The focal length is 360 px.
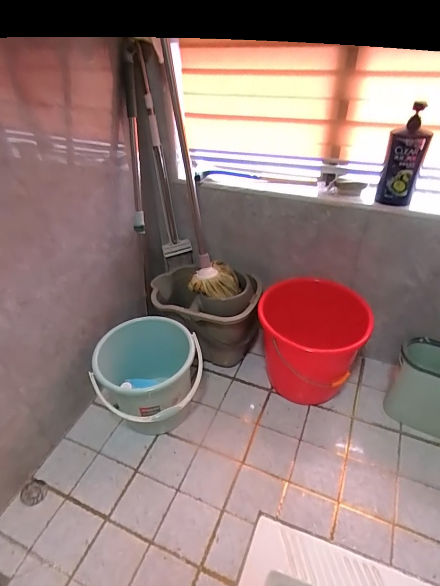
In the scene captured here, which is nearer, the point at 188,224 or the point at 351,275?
the point at 351,275

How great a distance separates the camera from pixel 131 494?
3.435ft

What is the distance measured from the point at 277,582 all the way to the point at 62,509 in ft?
2.046

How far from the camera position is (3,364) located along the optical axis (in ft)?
3.063

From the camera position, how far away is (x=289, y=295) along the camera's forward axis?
121.5 cm

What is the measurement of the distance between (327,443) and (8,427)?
3.147 feet

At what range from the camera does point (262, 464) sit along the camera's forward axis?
1.111 metres

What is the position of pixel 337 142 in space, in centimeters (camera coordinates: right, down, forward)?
(36.2, -46.4, 112.0)

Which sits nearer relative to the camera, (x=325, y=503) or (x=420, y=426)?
(x=325, y=503)

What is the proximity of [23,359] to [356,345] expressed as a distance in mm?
957

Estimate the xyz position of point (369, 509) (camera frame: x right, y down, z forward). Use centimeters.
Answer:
(42.6, 61.7, 100.9)

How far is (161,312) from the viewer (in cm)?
127.3

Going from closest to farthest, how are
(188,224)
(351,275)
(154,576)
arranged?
(154,576) → (351,275) → (188,224)

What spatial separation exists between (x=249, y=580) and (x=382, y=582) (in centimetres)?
33.0

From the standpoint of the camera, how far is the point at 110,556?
0.934 m

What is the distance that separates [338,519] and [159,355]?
0.718m

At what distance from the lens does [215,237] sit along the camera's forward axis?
142.2 cm

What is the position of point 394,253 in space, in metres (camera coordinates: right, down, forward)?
(0.569, -0.129, 1.179)

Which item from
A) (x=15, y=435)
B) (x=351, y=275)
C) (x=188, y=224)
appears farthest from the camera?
(x=188, y=224)

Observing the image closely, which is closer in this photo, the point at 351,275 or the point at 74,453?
the point at 74,453

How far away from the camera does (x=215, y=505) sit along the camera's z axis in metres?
1.026

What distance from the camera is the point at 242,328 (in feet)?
4.090

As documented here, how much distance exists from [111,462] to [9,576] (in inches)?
13.89
